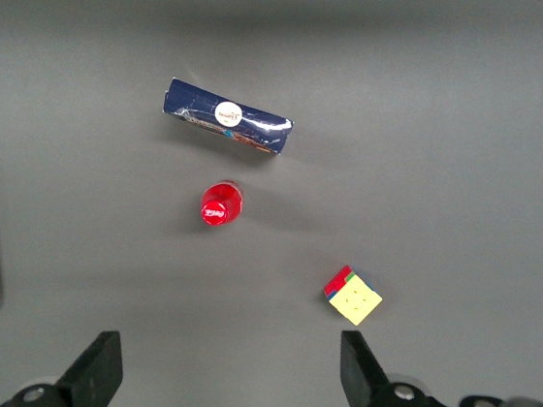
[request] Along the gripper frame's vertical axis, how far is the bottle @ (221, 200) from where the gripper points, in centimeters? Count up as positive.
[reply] 2.9
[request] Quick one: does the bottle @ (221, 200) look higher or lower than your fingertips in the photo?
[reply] higher
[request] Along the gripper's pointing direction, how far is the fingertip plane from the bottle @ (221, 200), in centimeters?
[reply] 27.4
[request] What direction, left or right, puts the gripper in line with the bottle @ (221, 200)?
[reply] left
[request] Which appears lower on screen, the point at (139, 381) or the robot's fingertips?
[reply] the point at (139, 381)
